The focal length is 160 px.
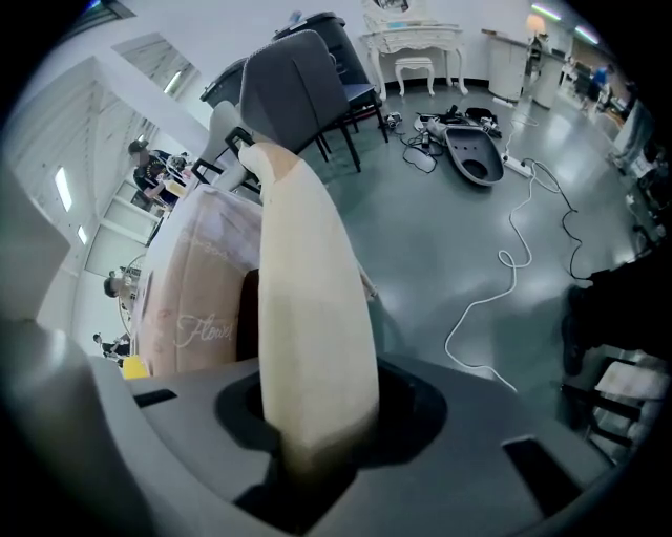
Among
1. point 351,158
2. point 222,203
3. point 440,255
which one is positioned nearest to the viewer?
point 222,203

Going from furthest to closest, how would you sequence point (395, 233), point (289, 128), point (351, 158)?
point (351, 158)
point (395, 233)
point (289, 128)

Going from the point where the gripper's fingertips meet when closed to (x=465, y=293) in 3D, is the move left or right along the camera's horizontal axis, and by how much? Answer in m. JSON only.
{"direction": "right", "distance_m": 0.567}

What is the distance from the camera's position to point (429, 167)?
2.456 ft

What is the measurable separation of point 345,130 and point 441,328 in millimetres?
1080

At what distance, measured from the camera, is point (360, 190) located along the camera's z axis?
2.916ft

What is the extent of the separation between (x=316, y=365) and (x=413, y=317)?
0.658 m

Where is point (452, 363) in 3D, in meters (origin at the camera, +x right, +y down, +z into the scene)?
(0.480, 0.359, 0.484)

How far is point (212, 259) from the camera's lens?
0.273 meters

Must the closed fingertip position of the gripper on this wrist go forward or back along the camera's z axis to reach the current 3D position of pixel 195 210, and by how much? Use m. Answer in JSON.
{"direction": "forward", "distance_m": 0.131}

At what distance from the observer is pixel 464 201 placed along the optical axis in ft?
2.056

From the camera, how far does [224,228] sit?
11.85 inches

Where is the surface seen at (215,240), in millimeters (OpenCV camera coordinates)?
(-233, -66, 279)

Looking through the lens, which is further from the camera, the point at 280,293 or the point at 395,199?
the point at 395,199

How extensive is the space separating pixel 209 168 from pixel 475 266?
163.9 cm

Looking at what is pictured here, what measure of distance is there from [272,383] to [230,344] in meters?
0.362

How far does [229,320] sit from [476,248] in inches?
37.21

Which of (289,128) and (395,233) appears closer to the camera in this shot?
(289,128)

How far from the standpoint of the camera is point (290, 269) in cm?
6.4

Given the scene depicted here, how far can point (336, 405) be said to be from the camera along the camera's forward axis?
6.1 centimetres

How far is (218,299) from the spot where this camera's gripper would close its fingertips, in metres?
0.295

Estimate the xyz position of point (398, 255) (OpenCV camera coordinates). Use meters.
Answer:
(0.315, -0.080, 0.698)

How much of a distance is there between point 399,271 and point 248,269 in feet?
1.964

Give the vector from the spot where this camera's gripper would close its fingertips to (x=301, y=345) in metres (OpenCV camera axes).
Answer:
(-0.004, -0.024, -0.046)

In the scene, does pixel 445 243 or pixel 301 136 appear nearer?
pixel 301 136

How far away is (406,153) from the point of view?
2.742ft

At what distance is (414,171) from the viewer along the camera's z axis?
782 millimetres
